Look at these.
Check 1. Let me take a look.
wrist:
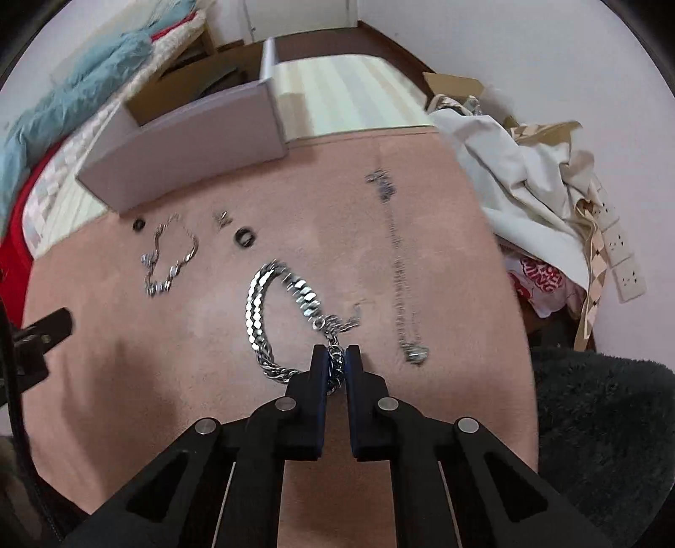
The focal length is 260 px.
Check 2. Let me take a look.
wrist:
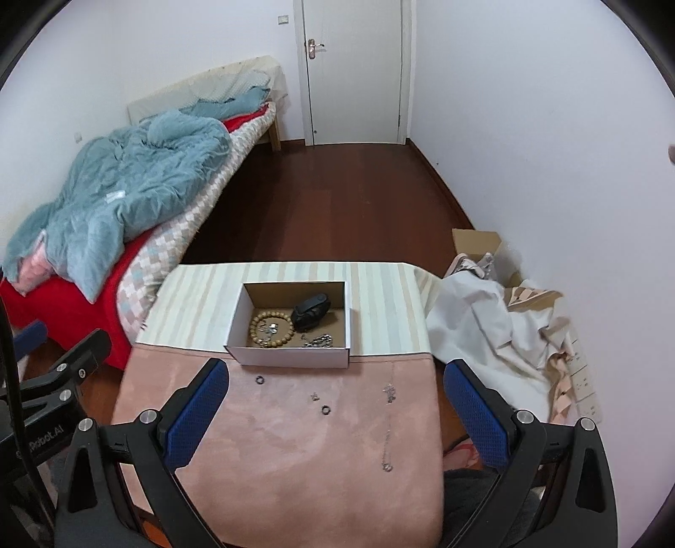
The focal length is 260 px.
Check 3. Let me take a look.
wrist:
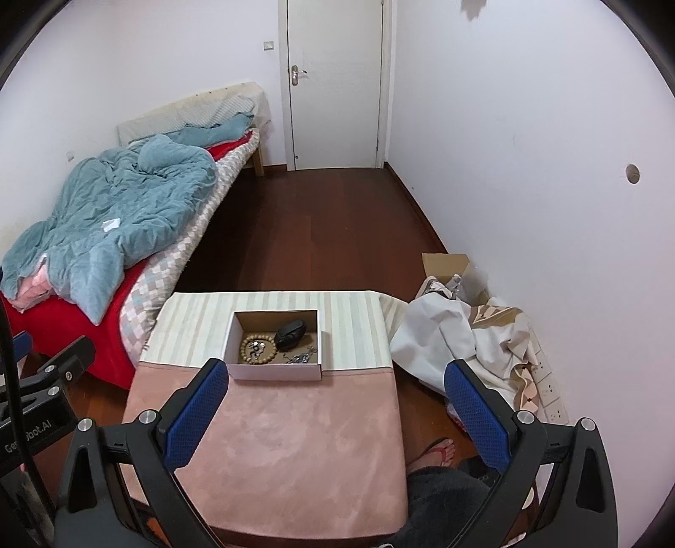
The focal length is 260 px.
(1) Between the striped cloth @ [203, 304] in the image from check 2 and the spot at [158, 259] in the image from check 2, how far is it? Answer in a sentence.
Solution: In the real scene, the spot at [158, 259] in the image from check 2 and the striped cloth @ [203, 304] in the image from check 2 are separated by 24.8 centimeters, point to point.
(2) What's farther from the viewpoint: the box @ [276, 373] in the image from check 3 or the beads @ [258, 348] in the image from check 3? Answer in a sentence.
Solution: Comparing the beads @ [258, 348] in the image from check 3 and the box @ [276, 373] in the image from check 3, the more distant object is the beads.
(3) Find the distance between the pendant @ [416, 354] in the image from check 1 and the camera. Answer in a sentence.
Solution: Relative to the camera, the pendant @ [416, 354] in the image from check 1 sits at a depth of 13.3 centimeters.
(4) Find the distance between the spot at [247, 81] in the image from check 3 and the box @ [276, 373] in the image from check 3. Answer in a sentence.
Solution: As the crow flies, the spot at [247, 81] in the image from check 3 to the box @ [276, 373] in the image from check 3 is 234.0 centimeters.
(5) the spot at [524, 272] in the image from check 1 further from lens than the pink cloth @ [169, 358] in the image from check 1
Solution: yes
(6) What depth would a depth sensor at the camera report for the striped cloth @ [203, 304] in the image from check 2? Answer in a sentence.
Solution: From the look of it, the striped cloth @ [203, 304] in the image from check 2 is 48.6 centimeters from the camera.
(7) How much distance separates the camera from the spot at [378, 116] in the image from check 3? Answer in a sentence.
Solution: The spot at [378, 116] in the image from check 3 sits 197.7 centimeters from the camera.
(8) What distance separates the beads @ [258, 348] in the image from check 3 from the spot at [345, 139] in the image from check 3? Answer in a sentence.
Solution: The estimated distance from the spot at [345, 139] in the image from check 3 to the beads @ [258, 348] in the image from check 3 is 222.7 centimeters.
